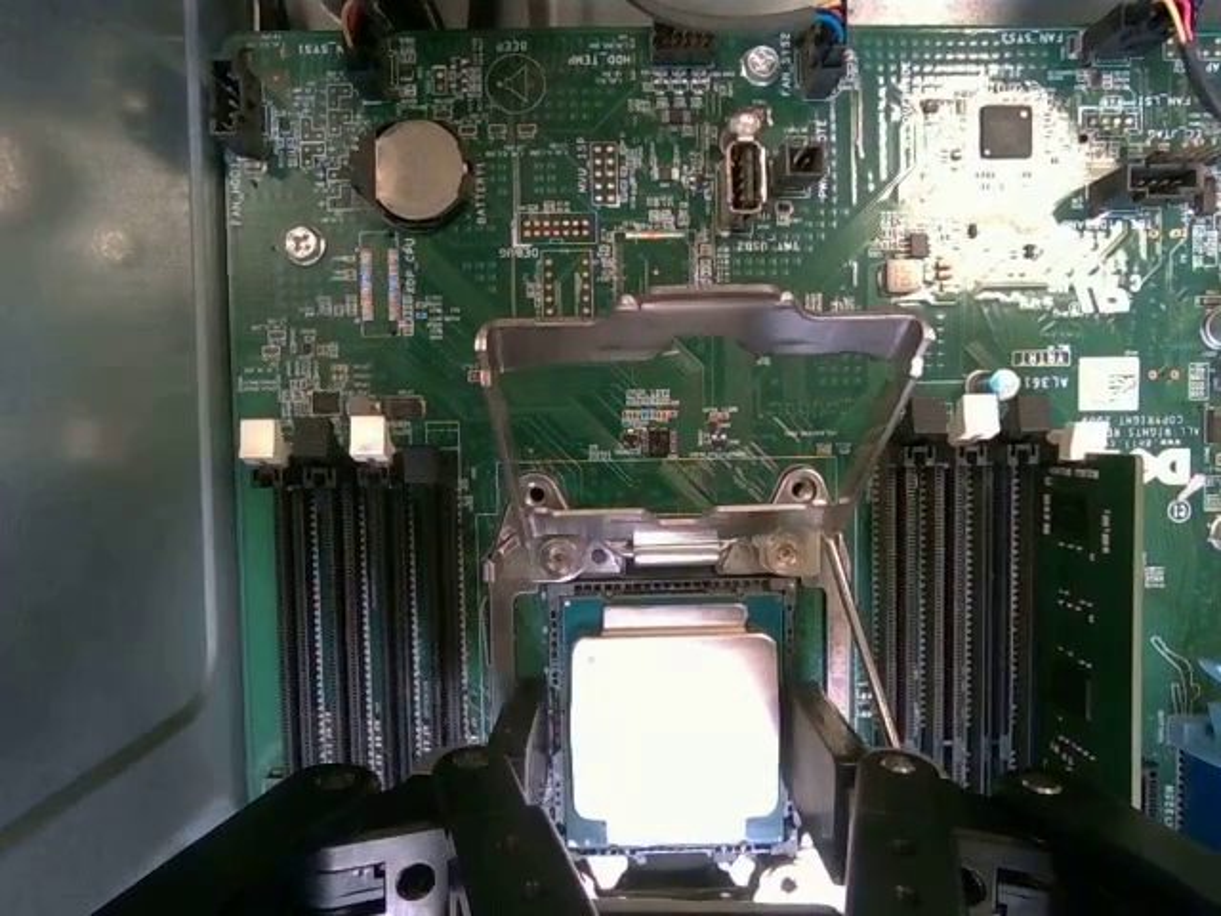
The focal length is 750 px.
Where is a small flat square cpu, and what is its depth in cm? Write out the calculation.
Position in the image: (678, 733)
Edges: (672, 597), (675, 847)
Apparent span = √((675 - 672)² + (847 - 597)²) = 250 px
Actual span ≈ 5.2 cm
Distance from the camera = focal length · actual span / apparent span = 750 · 5.2 / 250 = 15.6 cm
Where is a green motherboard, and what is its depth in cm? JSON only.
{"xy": [630, 229], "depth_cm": 15.6}
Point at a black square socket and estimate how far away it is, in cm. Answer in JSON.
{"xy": [668, 598], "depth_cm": 15.3}
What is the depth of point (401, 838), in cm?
8.8
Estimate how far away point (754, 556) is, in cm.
15.3
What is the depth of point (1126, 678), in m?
0.130
